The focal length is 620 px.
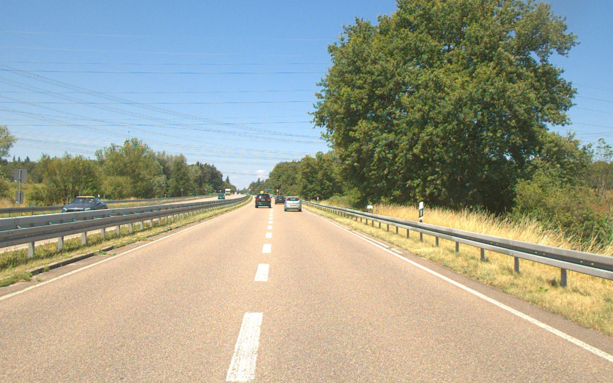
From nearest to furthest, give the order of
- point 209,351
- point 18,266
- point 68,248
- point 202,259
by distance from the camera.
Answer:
point 209,351, point 18,266, point 202,259, point 68,248

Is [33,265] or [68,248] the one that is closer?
[33,265]

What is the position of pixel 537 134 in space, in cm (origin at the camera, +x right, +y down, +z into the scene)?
(1383, -327, 3686)

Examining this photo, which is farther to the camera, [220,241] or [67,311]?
[220,241]

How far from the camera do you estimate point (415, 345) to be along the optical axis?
6.42 metres

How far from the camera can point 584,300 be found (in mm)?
8620

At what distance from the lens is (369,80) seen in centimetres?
4140

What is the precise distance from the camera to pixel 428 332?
7047 mm

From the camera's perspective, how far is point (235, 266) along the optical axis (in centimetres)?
1356

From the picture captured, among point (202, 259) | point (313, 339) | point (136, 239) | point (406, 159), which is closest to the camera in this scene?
point (313, 339)

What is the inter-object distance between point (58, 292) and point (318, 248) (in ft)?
31.5

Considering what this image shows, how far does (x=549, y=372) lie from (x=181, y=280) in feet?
23.9

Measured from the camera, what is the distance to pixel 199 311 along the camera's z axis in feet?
26.8

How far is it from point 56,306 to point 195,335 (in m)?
2.94

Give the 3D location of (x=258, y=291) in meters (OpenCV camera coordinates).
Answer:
(-0.77, 1.53, 9.89)

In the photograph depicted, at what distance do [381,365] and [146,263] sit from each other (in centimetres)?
947

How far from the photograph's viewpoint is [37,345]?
6349 mm

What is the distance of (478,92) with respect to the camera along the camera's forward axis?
116 feet

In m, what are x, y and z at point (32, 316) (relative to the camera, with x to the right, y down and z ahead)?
(-3.49, 1.52, 7.89)

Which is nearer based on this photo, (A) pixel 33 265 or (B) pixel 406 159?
(A) pixel 33 265

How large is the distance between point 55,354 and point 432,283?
6.94 m

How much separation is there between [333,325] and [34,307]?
422cm

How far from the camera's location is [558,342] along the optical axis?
663 centimetres
